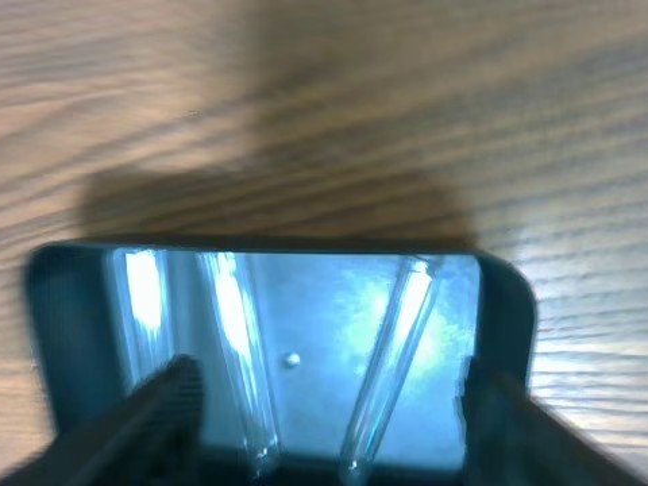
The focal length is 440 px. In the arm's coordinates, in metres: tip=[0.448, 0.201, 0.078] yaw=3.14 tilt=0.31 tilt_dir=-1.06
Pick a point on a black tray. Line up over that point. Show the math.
Black tray: pixel (61, 311)
Spot straight below the gripper: (366, 273)
Error right in the picture ≈ -0.122 m
Error up in the picture ≈ -0.016 m
Picture right, in the arm's axes = (cos(yaw), sin(yaw)) = (cos(3.14), sin(3.14)) = (-1.000, 0.002)
Picture up, in the arm's axes = (-sin(yaw), cos(yaw)) = (-0.002, -1.000)
Move = error right · picture right + error up · picture up = -0.122 · (-1.000, 0.002) + (-0.016) · (-0.002, -1.000) = (0.122, 0.016) m
Goal = tip + move = (0.448, 0.201) + (0.122, 0.016) = (0.570, 0.217) m
Distance to move = √(0.122² + 0.016²) = 0.123 m
Already lined up (within 0.02 m)? 0.123 ≥ 0.02, so no
